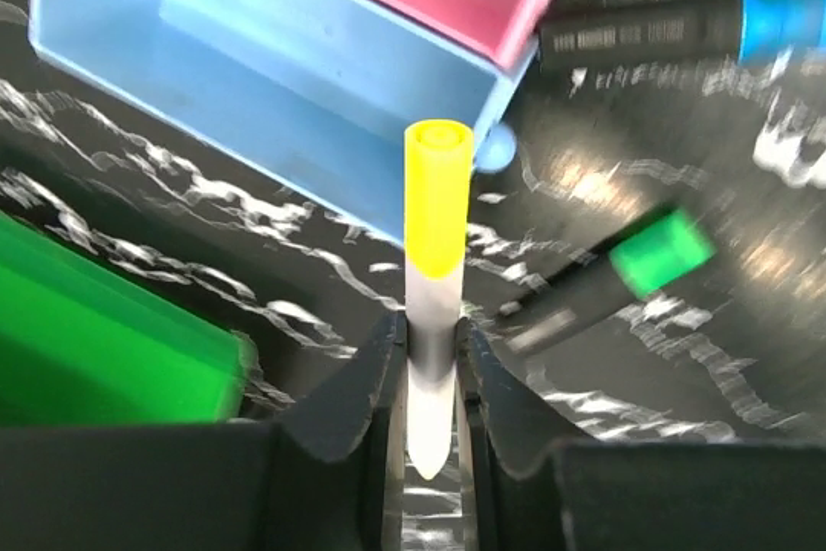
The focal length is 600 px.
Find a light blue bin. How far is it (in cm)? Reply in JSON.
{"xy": [162, 6], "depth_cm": 27.1}
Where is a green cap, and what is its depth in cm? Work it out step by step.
Pixel: (670, 248)
Edges: (622, 278), (699, 230)
Span in the image = √((699 − 622)² + (278 − 230)²) = 91 px
Actual span ≈ 3.8 cm
Depth = focal length × actual span / span in the image = 600 × 3.8 / 91 = 25.1 cm
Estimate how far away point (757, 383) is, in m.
0.290
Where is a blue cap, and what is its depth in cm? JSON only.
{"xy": [785, 19], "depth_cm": 20.9}
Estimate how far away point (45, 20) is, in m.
0.216
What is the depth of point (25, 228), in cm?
35.1
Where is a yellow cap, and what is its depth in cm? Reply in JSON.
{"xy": [438, 149], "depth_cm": 10.2}
